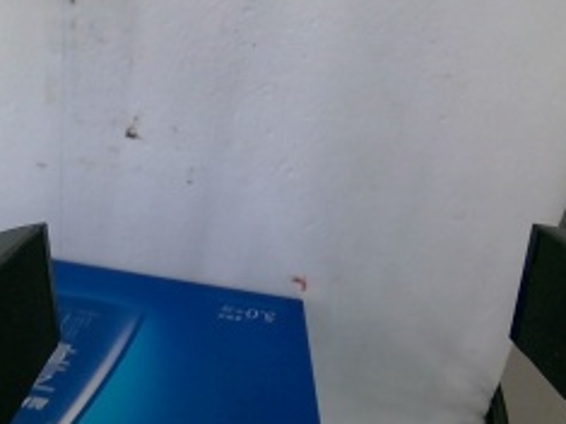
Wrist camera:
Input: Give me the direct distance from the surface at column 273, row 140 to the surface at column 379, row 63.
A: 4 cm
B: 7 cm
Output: B: 7 cm
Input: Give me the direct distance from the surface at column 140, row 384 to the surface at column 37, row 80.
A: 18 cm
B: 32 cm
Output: A: 18 cm
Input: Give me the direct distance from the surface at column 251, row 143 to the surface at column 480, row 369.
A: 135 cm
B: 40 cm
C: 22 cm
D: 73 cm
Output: C: 22 cm
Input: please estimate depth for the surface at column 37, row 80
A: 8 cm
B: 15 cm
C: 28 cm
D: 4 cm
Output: C: 28 cm
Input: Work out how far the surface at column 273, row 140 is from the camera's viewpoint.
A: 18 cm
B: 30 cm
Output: B: 30 cm
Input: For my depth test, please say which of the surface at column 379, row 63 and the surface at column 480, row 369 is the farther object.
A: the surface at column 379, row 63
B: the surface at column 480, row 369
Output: B: the surface at column 480, row 369
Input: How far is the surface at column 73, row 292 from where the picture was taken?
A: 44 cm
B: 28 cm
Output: B: 28 cm
